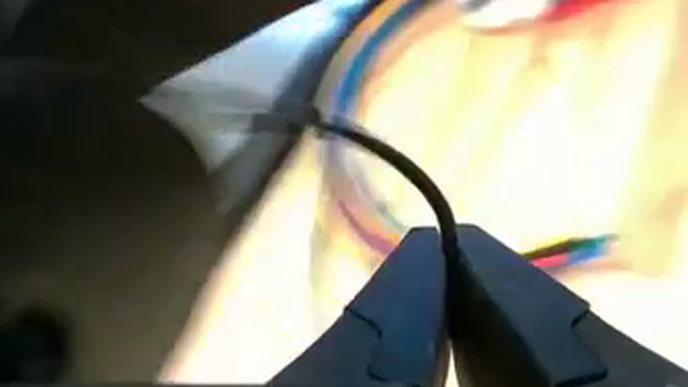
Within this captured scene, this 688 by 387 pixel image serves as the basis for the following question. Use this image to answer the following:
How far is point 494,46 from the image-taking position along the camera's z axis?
18.34 inches

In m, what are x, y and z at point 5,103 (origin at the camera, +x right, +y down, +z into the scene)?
(-0.031, -0.008, 0.062)

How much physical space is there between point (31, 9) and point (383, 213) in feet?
1.134

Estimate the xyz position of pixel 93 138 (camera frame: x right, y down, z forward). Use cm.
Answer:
(-2.6, -0.6, 6.9)

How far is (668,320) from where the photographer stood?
292 millimetres

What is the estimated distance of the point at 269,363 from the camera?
37.7 centimetres

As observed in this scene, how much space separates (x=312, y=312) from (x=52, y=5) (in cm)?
33.4

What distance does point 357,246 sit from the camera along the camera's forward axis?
1.295ft

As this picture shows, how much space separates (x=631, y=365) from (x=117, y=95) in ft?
0.188

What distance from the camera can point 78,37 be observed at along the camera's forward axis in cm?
6.6

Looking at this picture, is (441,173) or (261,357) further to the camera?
(441,173)

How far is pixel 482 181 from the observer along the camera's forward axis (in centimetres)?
39.2

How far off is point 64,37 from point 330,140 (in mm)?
398

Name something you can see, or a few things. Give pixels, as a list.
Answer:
- cords (414,170)

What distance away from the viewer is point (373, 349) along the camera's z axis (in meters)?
0.066

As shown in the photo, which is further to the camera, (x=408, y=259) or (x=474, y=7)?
(x=474, y=7)

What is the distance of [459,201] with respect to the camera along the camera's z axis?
0.390 m
